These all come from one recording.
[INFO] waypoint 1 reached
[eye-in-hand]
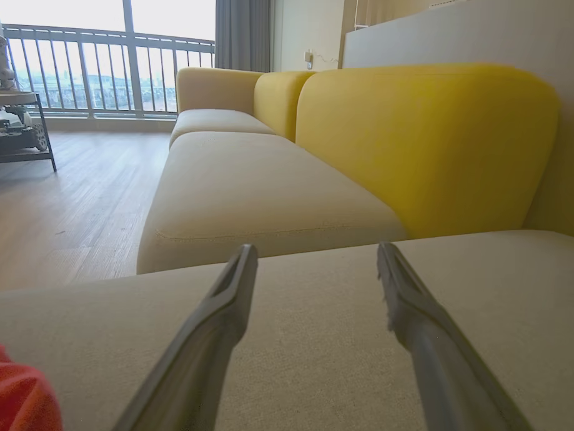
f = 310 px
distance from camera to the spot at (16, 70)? 3.217 metres
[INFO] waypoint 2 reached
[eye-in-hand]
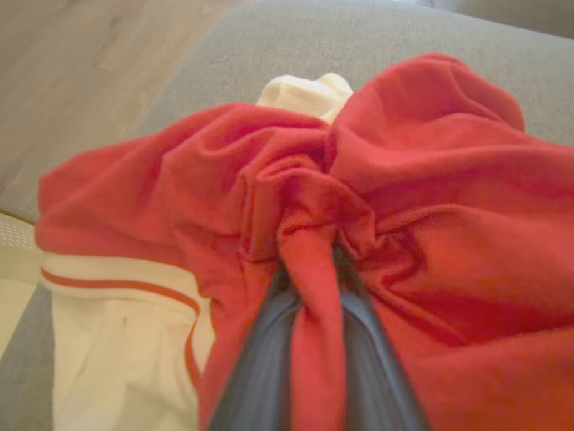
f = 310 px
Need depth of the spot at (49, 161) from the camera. 0.655 metres
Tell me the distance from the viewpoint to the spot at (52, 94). 0.730 metres
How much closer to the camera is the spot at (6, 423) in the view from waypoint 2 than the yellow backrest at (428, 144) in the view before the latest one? 0.560 metres
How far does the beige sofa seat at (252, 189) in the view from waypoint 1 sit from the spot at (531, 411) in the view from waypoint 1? 0.656 metres
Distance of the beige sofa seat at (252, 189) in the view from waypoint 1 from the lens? 0.764 metres
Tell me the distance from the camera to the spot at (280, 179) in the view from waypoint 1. 0.854 metres
